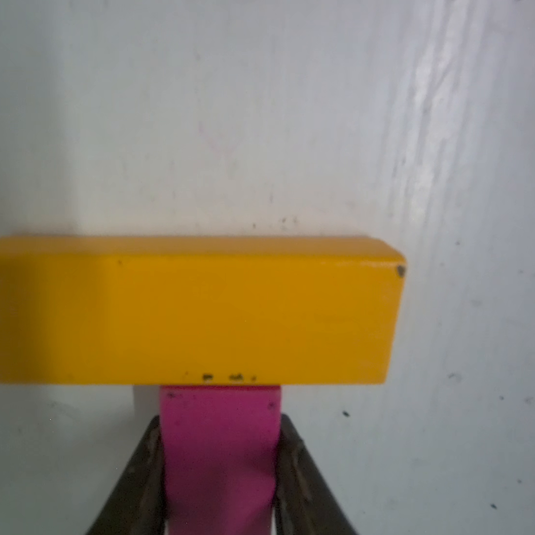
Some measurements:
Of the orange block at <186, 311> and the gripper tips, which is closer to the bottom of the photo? the gripper tips
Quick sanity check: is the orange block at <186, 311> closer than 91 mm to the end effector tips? yes
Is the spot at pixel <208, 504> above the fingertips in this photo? no
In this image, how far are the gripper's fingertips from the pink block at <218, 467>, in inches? 0.6 in
